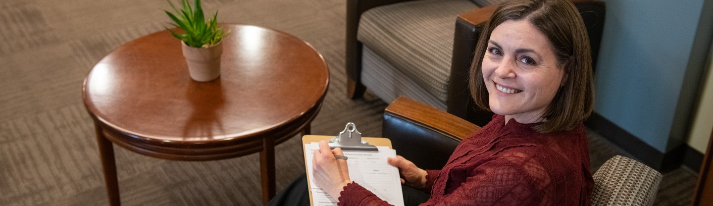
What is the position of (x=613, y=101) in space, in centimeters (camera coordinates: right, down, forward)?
(96, 0, 256)

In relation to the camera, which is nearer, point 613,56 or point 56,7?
point 613,56

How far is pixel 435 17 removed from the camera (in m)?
2.57

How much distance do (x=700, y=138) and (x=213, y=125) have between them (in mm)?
1706

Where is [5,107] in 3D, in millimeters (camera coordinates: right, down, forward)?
(-1400, 19, 2742)

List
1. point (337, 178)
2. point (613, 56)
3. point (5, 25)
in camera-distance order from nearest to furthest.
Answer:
point (337, 178) < point (613, 56) < point (5, 25)

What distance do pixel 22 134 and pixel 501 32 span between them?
80.8 inches

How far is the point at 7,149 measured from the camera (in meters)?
2.49

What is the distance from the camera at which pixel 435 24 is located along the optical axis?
2508 millimetres

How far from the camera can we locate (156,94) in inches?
77.6

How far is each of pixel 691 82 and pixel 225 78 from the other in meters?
1.53

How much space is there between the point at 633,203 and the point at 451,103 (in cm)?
103

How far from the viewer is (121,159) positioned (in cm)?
248

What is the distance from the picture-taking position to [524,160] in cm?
115

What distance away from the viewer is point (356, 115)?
2.79m

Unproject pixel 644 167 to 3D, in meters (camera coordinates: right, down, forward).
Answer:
(0.57, 0.13, 1.36)

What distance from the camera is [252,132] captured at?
71.4 inches

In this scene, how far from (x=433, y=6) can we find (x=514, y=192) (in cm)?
161

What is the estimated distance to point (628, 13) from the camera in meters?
2.35

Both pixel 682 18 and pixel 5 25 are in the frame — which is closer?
pixel 682 18

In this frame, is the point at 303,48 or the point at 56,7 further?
the point at 56,7

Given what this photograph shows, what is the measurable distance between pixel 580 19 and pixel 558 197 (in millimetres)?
312

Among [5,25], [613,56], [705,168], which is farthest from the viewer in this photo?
[5,25]
